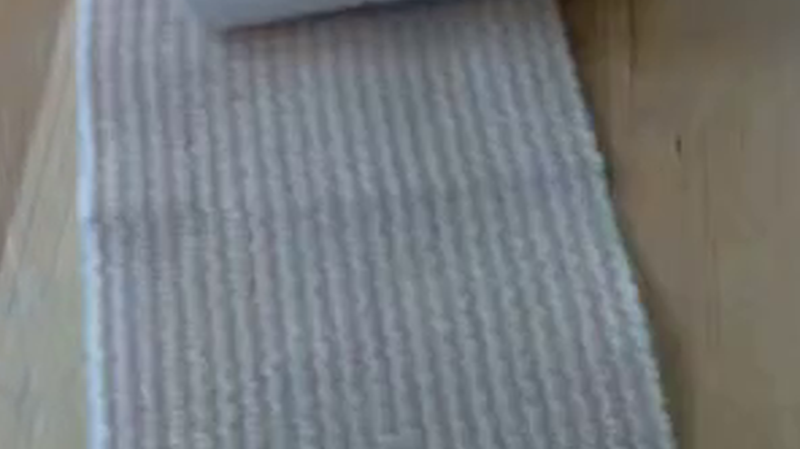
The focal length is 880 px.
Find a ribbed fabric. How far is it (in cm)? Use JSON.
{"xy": [366, 323], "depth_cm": 12.1}
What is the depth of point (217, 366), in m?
0.119
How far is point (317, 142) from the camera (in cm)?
13.1
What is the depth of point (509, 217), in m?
0.127
